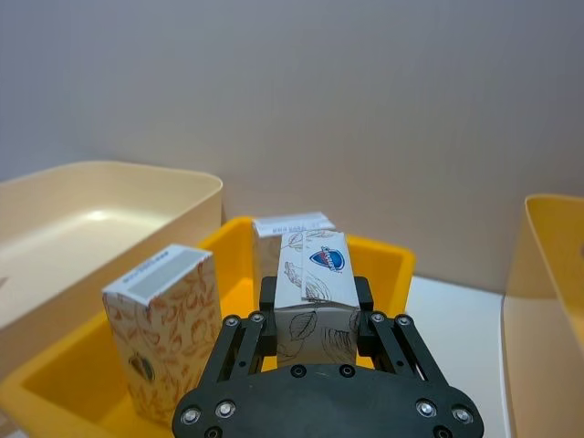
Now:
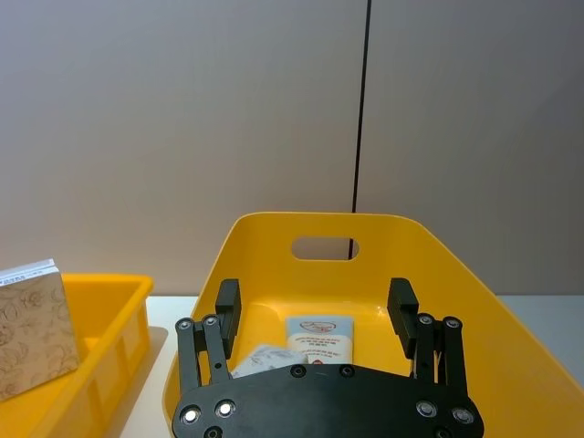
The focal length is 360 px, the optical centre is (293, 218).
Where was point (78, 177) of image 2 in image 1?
[333, 130]
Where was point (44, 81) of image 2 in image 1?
[322, 23]
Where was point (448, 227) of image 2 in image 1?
out of view
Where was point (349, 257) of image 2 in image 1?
out of view
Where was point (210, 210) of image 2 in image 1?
[474, 183]
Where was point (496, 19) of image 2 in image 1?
out of view
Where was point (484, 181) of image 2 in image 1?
out of view
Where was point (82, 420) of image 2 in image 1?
hidden
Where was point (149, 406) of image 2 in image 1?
hidden
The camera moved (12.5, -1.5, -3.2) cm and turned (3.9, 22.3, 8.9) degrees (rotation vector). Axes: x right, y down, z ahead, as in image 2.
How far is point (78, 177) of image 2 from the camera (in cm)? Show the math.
Match in image 1: (333, 130)
Lens distortion: small
With the camera's turn undone = (333, 130) rotated by (-3.9, -22.3, -8.9) degrees = (178, 159)
Parallax in x = 178 - 78 = 100 px
Pixels from centre = 178 - 293 = -115 px
Depth = (focal length * move right - pixels from centre * move ahead) / parallax = (360 * 12.5 - (-115) * (-3.2)) / 100 = (4500 - 368) / 100 = 4132 / 100 = 41.3 cm
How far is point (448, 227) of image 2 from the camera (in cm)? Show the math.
Match in image 1: out of view, so can't triangulate
Estimated depth ~ 44.6 cm
